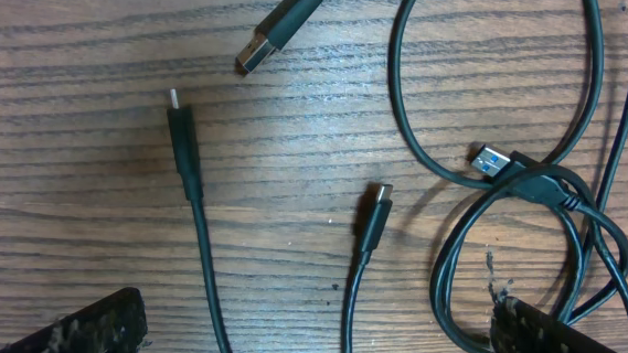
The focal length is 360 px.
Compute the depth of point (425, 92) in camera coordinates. approx. 15.0 centimeters
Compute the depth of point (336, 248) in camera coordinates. approx. 15.5 centimeters
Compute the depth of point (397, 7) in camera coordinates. approx. 14.2 centimeters
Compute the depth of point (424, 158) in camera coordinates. approx. 15.2 centimeters
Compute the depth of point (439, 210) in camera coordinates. approx. 16.1 centimeters
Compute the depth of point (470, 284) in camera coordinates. approx. 17.1 centimeters
